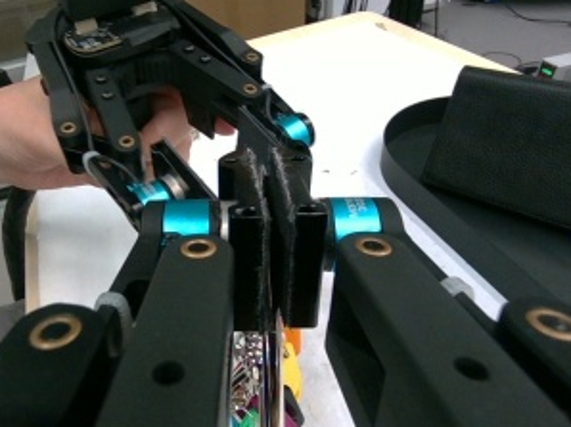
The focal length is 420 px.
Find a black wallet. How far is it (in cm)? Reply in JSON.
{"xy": [533, 148], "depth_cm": 29.5}
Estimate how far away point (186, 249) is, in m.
0.075
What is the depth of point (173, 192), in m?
0.149
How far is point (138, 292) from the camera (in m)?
0.079
